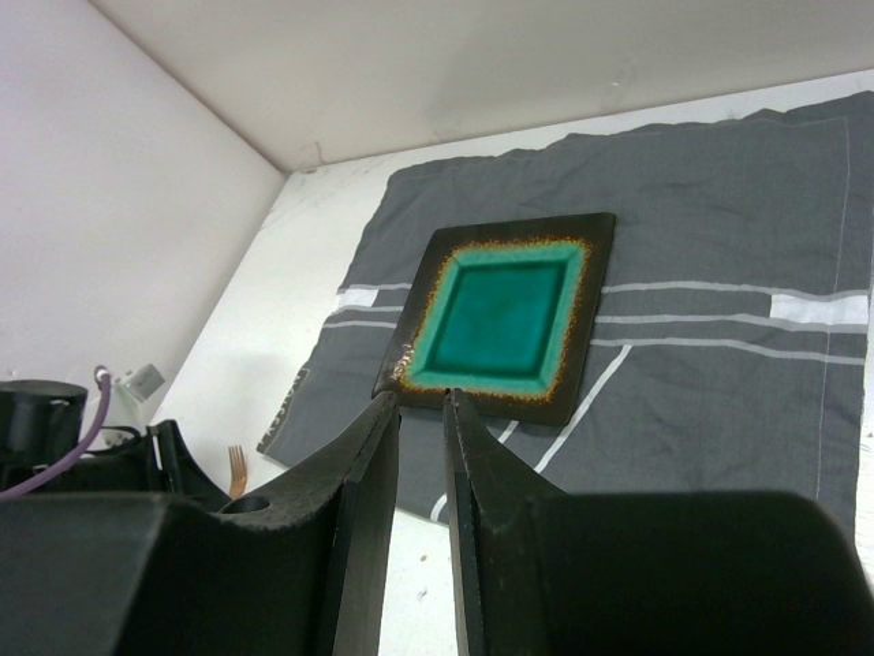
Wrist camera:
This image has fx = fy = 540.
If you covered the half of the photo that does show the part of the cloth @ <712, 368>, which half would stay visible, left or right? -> Left
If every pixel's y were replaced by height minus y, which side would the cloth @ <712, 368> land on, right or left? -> Right
